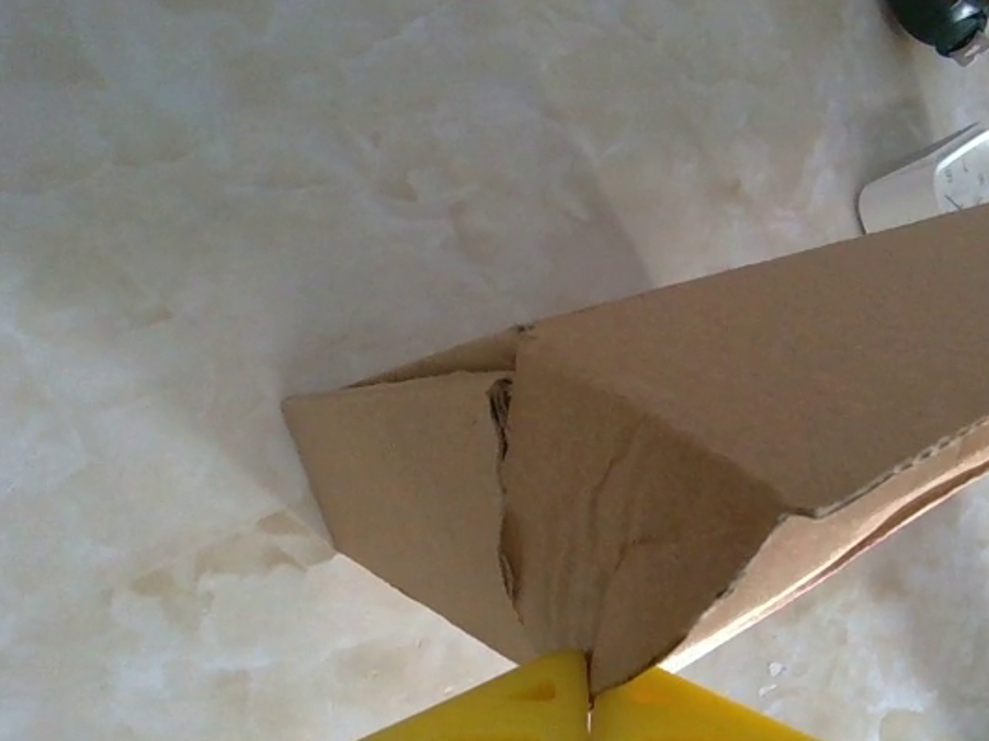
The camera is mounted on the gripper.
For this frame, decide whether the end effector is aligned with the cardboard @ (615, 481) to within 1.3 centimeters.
No

